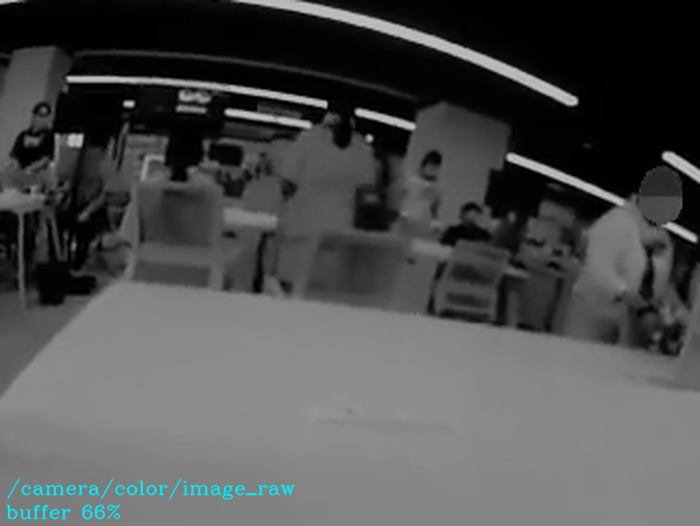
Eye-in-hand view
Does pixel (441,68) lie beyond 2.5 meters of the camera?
yes
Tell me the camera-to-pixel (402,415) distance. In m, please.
around 0.64 meters
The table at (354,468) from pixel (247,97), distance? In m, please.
around 6.26 meters
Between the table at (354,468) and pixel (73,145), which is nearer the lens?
the table at (354,468)
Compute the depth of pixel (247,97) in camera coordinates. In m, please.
around 6.02 meters
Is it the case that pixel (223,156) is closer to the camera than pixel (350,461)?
no
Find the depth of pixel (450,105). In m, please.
around 6.05 meters
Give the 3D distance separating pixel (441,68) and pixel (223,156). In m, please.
around 3.10 meters
